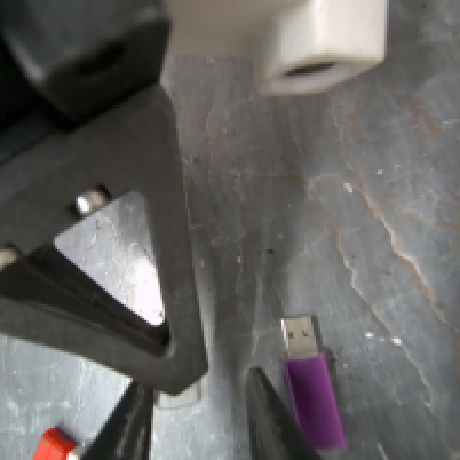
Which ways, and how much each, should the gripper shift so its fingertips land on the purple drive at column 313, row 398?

The displacement from the fingertips to the purple drive at column 313, row 398 in the end-effector frame is 0.043m right, 0.013m down and 0.001m forward.

